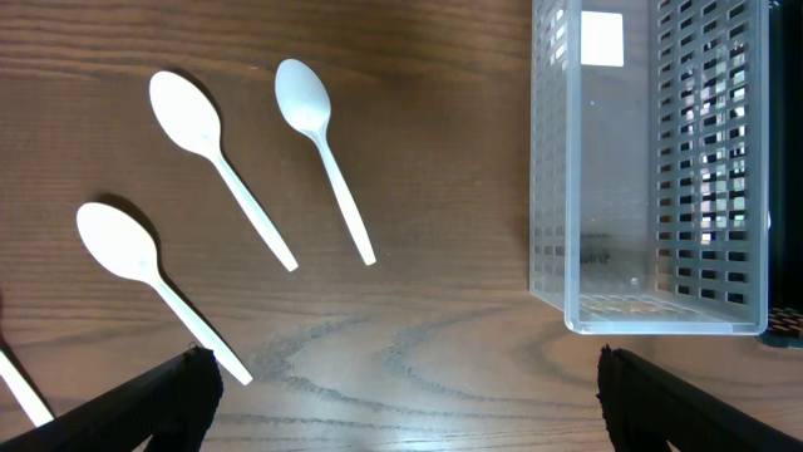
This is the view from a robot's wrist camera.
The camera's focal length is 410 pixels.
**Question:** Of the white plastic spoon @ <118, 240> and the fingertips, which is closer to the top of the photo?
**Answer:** The white plastic spoon @ <118, 240>.

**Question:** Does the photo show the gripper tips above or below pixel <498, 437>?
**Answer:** Above.

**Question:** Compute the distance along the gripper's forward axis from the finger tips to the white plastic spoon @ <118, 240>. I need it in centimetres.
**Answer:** Approximately 18.0cm.

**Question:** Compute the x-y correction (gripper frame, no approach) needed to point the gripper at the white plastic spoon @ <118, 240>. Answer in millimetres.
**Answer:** 201mm left; 62mm down.

